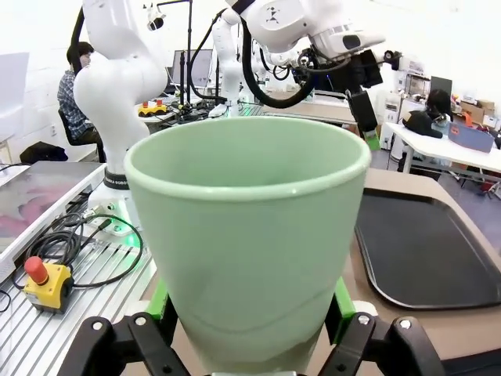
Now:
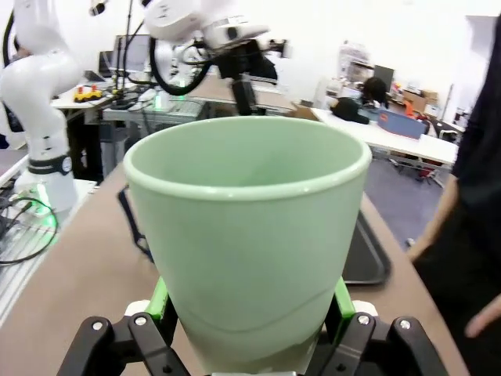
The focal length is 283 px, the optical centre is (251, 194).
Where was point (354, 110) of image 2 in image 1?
[428, 124]
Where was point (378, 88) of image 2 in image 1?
[441, 101]
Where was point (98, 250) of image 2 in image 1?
hidden
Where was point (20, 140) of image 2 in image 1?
[81, 153]
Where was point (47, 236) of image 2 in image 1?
[130, 258]
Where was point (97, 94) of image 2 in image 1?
[163, 108]
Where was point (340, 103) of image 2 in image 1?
[412, 117]
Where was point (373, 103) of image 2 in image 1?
[445, 116]
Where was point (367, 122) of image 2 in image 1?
[441, 136]
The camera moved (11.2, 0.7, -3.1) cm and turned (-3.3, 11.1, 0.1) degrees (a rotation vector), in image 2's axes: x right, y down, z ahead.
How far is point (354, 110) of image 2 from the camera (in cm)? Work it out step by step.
In image 1: (428, 124)
Lens distortion: too large to triangulate
Estimated depth ≈ 144.7 cm
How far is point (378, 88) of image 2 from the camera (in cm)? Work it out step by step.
In image 1: (441, 101)
Lens distortion: too large to triangulate
Estimated depth ≈ 186.0 cm
